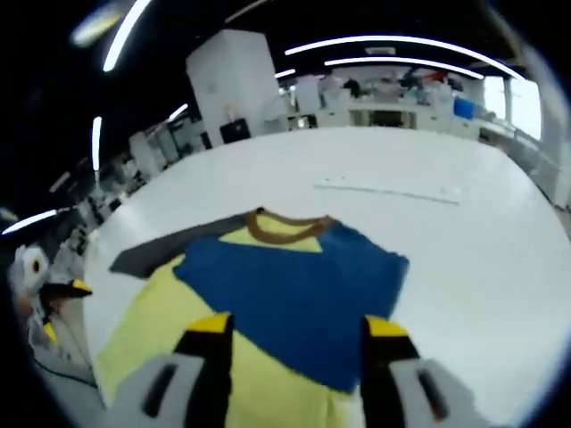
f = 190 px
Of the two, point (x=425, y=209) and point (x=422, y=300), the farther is point (x=425, y=209).
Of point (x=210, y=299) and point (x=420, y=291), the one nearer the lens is point (x=420, y=291).
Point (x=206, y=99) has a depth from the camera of 217.7 cm.
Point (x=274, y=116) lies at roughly 225.8 cm from the camera.
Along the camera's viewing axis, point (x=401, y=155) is 41.0 cm out.
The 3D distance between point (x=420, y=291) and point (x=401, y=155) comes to 40.0 cm.
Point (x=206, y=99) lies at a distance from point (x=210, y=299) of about 320.3 cm.
